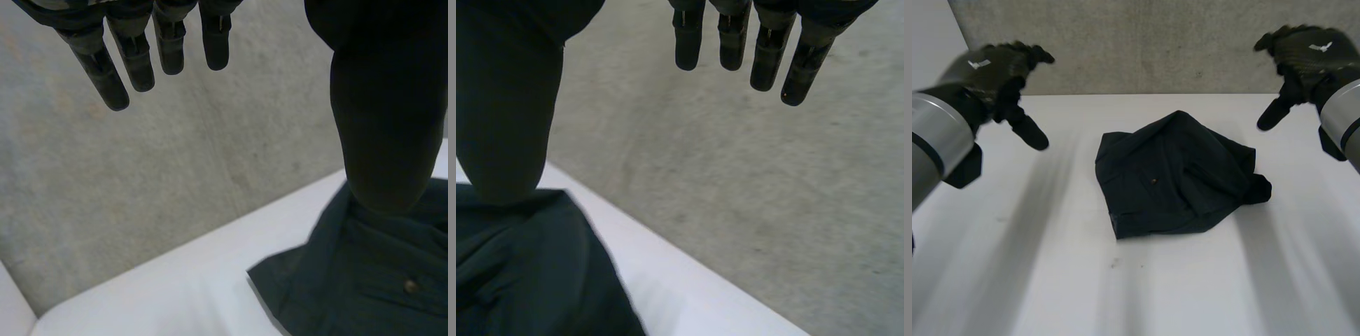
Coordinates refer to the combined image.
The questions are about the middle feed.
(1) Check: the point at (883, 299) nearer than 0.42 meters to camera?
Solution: no
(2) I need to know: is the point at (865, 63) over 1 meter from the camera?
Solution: no
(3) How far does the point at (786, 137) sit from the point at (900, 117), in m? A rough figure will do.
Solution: They're about 0.22 meters apart.
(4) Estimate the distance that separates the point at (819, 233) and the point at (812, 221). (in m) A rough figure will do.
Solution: Somewhere around 0.03 meters.
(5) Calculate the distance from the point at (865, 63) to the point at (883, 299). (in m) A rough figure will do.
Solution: That's roughly 0.51 meters.
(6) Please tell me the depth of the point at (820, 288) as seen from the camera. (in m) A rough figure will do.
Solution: Approximately 0.62 meters.
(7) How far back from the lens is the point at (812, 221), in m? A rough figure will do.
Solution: 0.62 meters, roughly.
